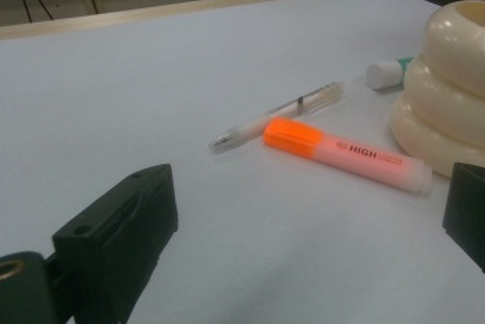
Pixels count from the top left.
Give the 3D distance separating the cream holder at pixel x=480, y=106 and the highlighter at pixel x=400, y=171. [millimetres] 61 mm.
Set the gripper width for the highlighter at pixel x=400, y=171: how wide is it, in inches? 0.8 in.
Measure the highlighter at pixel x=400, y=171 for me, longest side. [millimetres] 121 mm.
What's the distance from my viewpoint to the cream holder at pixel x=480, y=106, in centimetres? 18.0 cm.
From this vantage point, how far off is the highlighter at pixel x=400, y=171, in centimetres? 20.3 cm.
